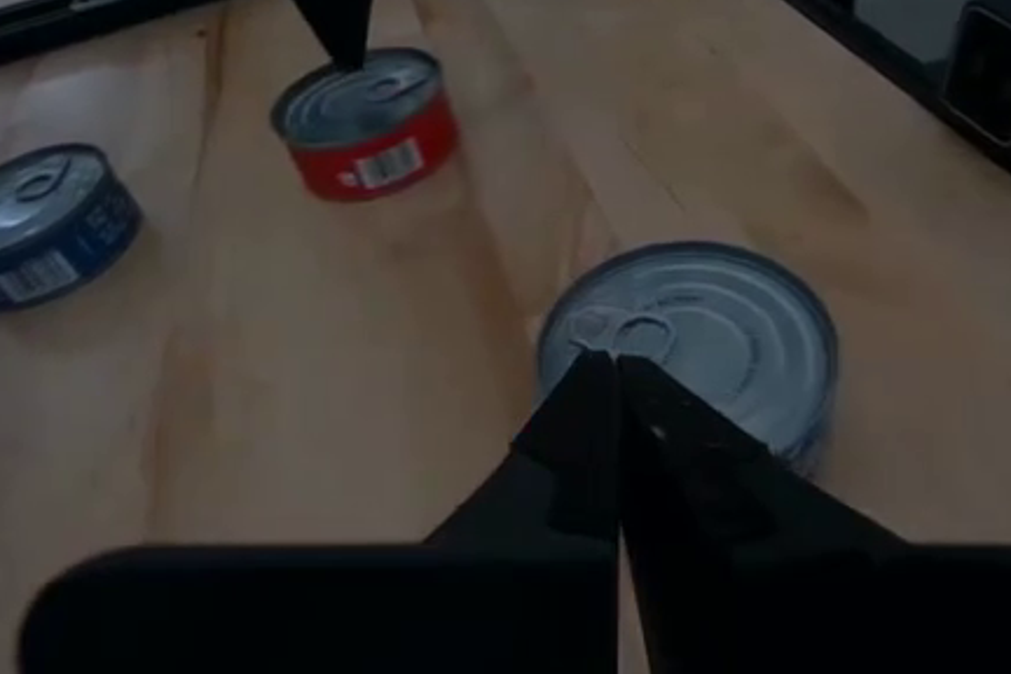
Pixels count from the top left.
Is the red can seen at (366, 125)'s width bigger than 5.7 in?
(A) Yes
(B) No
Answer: (B) No
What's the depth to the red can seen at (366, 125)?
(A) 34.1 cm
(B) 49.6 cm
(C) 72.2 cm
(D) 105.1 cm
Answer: (A) 34.1 cm
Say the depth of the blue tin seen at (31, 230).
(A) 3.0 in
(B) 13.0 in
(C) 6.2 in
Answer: (B) 13.0 in
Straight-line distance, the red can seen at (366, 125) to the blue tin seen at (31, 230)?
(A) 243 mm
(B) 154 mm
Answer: (B) 154 mm
